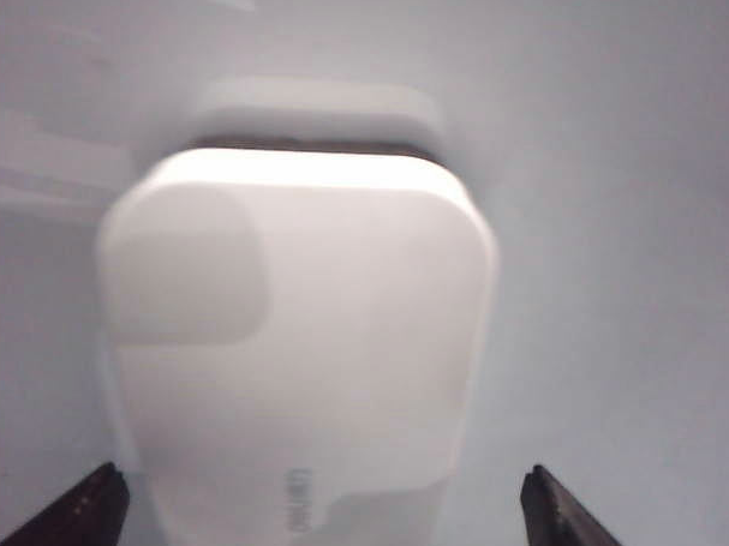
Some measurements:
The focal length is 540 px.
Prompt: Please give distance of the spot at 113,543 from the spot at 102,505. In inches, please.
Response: Approximately 0.3 inches

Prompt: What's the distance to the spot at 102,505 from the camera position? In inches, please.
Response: Approximately 3.4 inches

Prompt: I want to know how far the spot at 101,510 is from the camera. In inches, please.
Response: Approximately 3.4 inches

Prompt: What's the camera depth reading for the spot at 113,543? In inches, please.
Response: Approximately 3.5 inches

